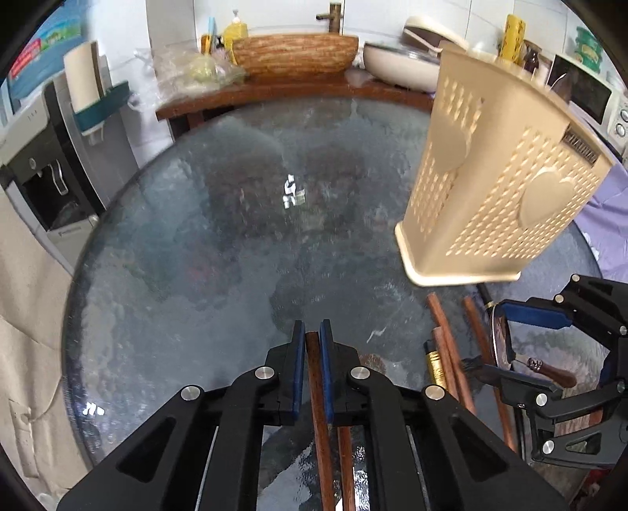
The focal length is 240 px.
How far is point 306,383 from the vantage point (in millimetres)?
129

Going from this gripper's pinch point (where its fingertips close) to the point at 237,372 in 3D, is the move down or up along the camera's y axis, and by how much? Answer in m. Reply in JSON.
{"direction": "down", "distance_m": 0.031}

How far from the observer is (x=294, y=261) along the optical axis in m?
0.18

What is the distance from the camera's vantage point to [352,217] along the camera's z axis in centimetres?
20.7

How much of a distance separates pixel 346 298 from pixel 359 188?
0.12 meters

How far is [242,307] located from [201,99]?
59.5 cm

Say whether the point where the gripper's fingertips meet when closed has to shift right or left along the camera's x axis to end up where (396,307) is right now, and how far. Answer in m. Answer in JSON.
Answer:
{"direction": "right", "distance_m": 0.057}

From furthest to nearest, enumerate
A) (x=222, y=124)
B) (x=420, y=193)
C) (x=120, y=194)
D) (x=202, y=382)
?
(x=222, y=124) → (x=120, y=194) → (x=420, y=193) → (x=202, y=382)

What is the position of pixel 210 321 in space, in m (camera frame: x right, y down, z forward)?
(-0.069, 0.038, 0.149)

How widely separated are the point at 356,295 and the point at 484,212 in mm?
100

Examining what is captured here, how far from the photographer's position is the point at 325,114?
0.35 meters

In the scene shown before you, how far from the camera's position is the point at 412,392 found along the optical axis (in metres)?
0.07

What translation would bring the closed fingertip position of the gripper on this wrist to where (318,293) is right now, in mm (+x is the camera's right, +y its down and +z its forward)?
(3, -15, 33)

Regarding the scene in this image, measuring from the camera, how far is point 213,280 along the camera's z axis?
0.17 meters

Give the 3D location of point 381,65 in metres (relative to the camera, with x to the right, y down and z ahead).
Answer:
(0.189, -0.554, 0.482)

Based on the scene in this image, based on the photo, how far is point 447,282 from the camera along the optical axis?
166mm

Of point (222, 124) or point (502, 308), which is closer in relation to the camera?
point (502, 308)

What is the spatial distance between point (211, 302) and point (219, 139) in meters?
0.26

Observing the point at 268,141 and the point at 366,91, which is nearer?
the point at 268,141

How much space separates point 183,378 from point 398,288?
161 millimetres

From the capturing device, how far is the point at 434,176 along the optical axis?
12.6 cm

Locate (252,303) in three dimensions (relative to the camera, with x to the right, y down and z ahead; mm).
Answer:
(-42, 27, 158)

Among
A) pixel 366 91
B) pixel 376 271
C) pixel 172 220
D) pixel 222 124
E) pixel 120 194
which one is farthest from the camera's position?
pixel 366 91

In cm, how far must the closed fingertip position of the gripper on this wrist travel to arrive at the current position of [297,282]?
4.5

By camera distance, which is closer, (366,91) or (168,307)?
(168,307)

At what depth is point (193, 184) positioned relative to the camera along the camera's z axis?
23.2 cm

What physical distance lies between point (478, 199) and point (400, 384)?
0.12 metres
